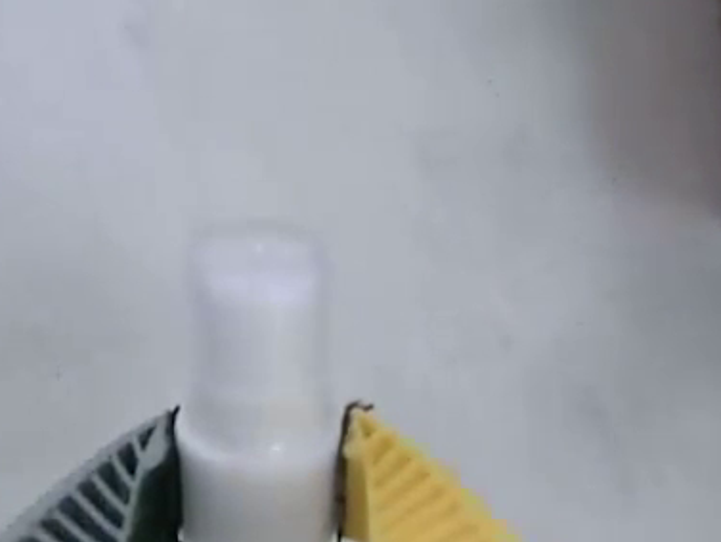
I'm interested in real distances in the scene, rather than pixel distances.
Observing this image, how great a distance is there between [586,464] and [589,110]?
0.313 ft

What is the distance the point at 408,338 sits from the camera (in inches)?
9.43

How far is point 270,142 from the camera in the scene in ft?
0.840

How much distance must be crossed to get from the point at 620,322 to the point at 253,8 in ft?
0.463

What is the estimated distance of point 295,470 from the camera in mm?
113

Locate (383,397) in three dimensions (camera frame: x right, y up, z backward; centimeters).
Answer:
(0.6, -3.5, -23.7)

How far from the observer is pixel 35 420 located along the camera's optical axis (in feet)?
0.818

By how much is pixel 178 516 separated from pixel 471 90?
6.63 inches

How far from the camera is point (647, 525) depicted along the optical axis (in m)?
0.223

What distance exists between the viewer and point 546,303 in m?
0.236

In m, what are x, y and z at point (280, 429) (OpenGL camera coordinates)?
(-0.011, -0.021, -0.112)

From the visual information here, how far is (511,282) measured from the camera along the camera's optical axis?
23.9cm

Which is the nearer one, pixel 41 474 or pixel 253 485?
pixel 253 485

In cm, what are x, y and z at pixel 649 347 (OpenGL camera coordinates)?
(7.4, -2.0, -23.1)

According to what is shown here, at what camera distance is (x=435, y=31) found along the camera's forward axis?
0.256 metres

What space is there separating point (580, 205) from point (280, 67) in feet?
0.314

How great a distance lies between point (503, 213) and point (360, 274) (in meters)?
0.043

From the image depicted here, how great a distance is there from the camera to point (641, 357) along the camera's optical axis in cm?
23.1

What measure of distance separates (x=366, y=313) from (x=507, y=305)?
3.8 cm

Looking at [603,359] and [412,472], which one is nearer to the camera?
[412,472]

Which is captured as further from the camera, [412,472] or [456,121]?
[456,121]
